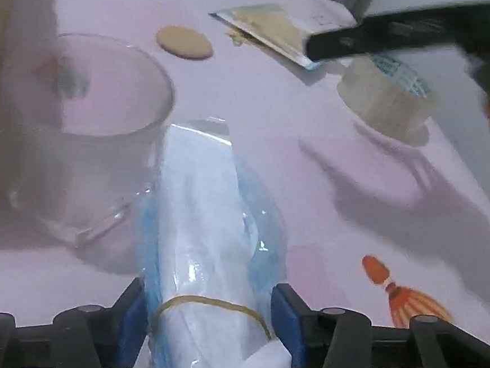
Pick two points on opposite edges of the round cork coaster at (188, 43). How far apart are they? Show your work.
True size ≈ 5.4 cm
Opposite edges: (155, 35), (212, 49)
Size in pixels = √((212 − 155)² + (49 − 35)²) = 59 px
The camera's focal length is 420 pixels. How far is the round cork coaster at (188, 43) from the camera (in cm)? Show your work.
Depth = focal length × true size ÷ size in pixels = 420 × 5.4 ÷ 59 = 38.4 cm
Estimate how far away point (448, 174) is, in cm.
39.1
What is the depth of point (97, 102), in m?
0.21
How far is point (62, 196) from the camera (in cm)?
17.7
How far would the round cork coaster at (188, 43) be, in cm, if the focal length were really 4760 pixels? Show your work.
Depth = focal length × true size ÷ size in pixels = 4760 × 5.4 ÷ 59 = 435.7 cm
